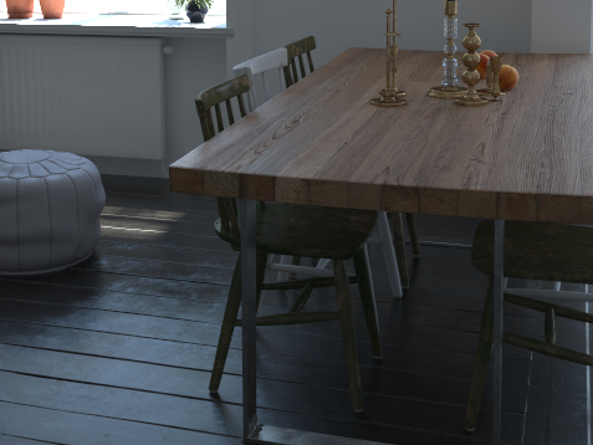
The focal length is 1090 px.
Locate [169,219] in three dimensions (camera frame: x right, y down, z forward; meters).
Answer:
(-0.54, -0.01, 4.71)

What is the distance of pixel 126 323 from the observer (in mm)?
3587

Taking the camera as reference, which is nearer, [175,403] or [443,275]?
[175,403]

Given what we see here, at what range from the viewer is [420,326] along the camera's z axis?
3.63 metres

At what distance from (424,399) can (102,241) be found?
1743 mm

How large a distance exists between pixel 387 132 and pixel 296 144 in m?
0.30

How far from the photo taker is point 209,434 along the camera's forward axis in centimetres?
290

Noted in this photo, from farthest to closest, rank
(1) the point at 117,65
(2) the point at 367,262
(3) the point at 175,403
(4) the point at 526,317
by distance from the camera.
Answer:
1. (1) the point at 117,65
2. (4) the point at 526,317
3. (2) the point at 367,262
4. (3) the point at 175,403

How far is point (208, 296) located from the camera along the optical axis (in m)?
3.83

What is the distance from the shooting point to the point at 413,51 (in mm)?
4561

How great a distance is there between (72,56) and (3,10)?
2.63ft

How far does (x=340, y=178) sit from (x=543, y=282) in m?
1.70

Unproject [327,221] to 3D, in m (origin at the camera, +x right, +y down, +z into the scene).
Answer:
(0.09, 0.00, 3.15)

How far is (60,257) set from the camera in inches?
159

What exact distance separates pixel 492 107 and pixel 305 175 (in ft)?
3.36

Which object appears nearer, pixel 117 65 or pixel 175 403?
pixel 175 403

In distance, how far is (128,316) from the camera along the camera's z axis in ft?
12.0

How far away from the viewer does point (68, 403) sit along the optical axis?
3051 millimetres

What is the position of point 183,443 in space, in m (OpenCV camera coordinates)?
(-0.29, 0.55, 2.85)

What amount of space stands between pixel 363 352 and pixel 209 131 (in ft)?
2.94

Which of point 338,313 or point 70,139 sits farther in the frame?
point 70,139

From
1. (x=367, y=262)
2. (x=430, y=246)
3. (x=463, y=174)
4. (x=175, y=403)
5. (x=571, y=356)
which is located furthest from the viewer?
(x=430, y=246)

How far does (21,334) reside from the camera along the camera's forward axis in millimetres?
3480
